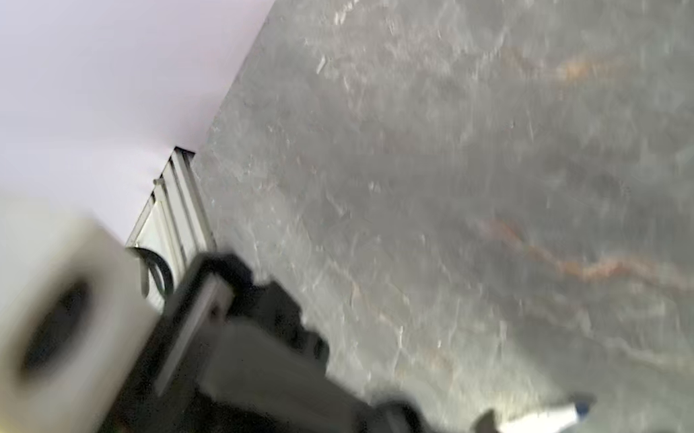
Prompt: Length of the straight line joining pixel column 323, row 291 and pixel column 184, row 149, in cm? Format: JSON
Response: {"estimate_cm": 40.9}

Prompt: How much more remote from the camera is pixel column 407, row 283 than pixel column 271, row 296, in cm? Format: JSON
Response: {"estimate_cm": 13.6}

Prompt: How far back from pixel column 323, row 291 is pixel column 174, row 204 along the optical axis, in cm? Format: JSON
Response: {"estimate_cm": 27.7}

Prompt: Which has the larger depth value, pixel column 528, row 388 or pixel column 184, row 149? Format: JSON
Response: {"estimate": "pixel column 184, row 149"}

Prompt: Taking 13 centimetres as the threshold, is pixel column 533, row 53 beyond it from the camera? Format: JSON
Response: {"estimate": true}

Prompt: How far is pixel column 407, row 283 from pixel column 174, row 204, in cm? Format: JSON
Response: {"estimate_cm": 44.3}

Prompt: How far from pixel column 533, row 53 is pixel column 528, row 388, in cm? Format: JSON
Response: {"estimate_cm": 19.2}

